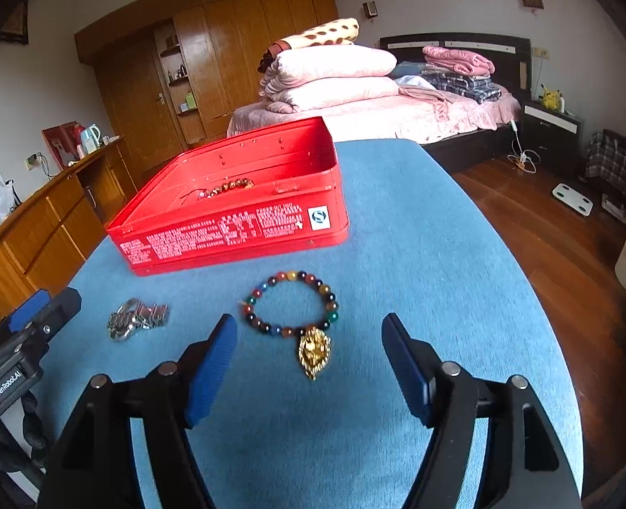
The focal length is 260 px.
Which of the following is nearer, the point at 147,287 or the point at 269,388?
the point at 269,388

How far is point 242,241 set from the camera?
21.4 centimetres

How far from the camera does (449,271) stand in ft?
0.566

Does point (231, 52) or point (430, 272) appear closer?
point (430, 272)

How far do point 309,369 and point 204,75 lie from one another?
3.514 metres

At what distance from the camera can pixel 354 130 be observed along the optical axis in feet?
2.975

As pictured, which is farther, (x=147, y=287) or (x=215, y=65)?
(x=215, y=65)

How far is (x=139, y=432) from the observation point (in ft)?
0.363

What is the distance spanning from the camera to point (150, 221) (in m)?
0.195

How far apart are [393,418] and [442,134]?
135.3 centimetres

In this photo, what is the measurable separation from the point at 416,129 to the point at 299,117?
0.533m

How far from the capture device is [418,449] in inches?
3.57

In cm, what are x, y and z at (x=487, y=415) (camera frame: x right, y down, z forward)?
(5.4, 5.0, 5.4)

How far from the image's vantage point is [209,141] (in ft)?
9.704

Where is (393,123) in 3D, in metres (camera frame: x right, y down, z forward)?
(0.346, -0.557, 0.958)

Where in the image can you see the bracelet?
(292, 307)

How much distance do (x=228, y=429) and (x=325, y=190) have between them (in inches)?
6.75

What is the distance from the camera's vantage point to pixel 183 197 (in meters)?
0.363
